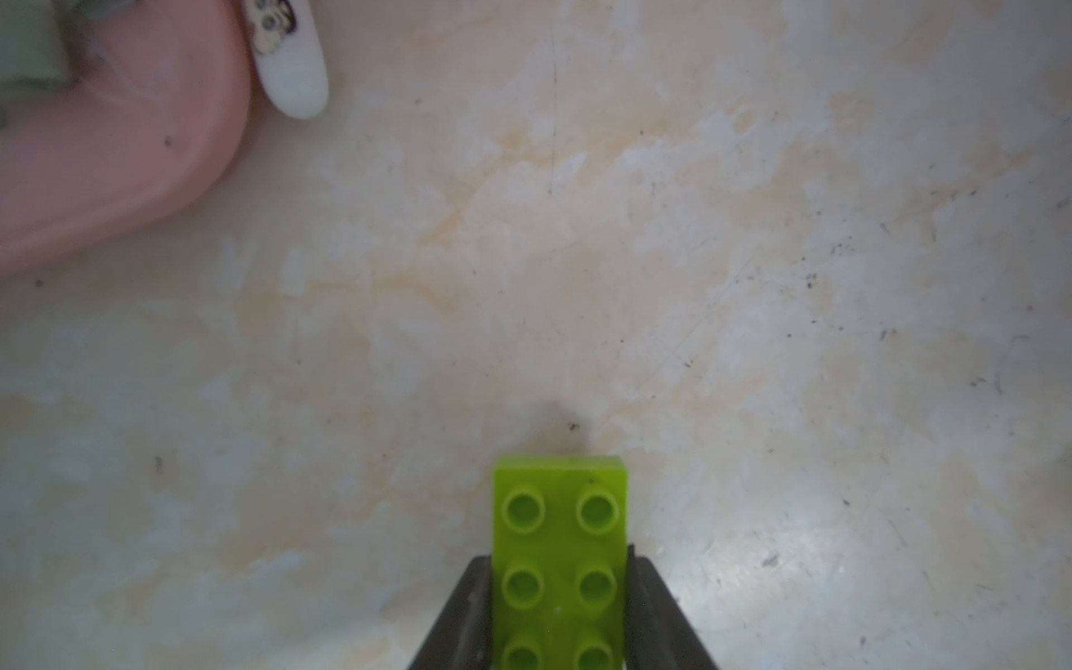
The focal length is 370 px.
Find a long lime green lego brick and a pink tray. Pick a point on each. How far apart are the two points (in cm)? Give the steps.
Long lime green lego brick: at (560, 496), depth: about 8.1 cm
Pink tray: at (113, 149), depth: about 8.8 cm
Gap across the image: about 12.8 cm
Depth gap = 8.8 - 8.1 = 0.7 cm
Straight-line distance = sqrt(gap across the image^2 + depth gap^2) = sqrt(12.8^2 + 0.7^2) = 12.8 cm
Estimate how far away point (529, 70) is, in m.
0.10
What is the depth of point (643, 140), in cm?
9.9
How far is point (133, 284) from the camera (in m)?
0.10
